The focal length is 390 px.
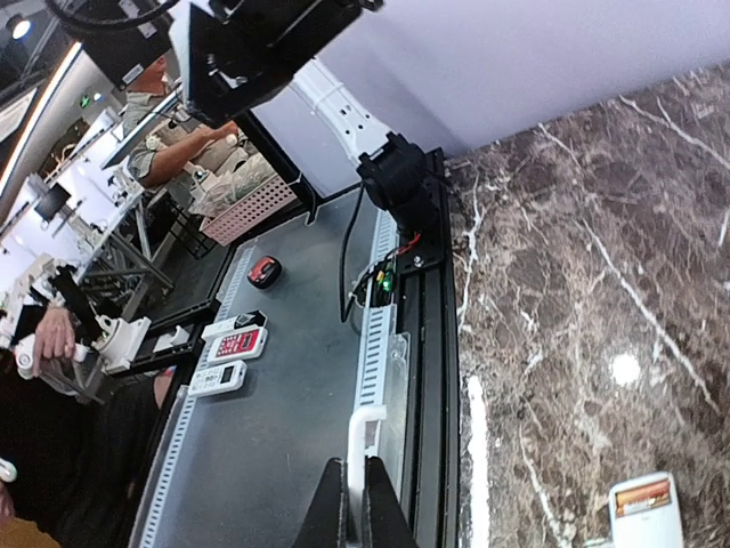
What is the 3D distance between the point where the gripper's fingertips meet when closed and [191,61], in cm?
15.6

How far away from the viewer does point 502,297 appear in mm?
425

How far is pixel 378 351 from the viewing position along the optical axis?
0.47 meters

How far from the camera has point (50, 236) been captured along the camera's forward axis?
8.508 ft

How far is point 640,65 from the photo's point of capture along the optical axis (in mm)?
490

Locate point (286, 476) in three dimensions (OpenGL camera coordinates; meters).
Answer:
(-0.080, -0.239, -0.418)

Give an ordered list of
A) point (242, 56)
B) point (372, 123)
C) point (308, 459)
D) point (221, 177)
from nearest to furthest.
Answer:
point (242, 56) < point (308, 459) < point (372, 123) < point (221, 177)

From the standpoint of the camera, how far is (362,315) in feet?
1.75

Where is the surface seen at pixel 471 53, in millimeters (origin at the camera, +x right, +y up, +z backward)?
(196, 369, -561)

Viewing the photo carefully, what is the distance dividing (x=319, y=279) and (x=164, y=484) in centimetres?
43.4

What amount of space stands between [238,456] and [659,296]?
1.781 feet

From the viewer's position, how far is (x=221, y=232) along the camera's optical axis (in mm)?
959

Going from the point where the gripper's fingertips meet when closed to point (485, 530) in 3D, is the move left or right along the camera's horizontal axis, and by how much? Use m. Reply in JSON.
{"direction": "right", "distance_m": 0.111}

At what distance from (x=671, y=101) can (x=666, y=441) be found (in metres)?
0.53

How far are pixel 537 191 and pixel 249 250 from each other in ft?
2.08

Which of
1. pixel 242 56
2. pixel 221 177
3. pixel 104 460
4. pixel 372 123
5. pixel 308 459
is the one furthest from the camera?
pixel 221 177

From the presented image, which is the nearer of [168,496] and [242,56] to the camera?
[242,56]

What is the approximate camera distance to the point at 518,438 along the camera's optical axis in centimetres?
31.2

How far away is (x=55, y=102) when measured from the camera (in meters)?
4.22

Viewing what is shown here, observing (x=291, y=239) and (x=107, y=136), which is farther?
(x=107, y=136)

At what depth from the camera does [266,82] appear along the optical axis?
0.17 meters

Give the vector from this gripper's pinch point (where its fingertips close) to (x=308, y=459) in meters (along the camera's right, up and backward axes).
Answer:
(-0.053, -0.163, -0.326)

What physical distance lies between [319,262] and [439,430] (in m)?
0.39

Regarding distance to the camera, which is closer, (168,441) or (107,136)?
(168,441)

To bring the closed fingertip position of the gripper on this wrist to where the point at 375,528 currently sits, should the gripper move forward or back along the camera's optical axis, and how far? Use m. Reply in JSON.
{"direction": "back", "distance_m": 0.031}

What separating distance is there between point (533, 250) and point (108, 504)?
3.205 ft

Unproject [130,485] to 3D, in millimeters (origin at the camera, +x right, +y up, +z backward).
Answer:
(-545, -514, -752)
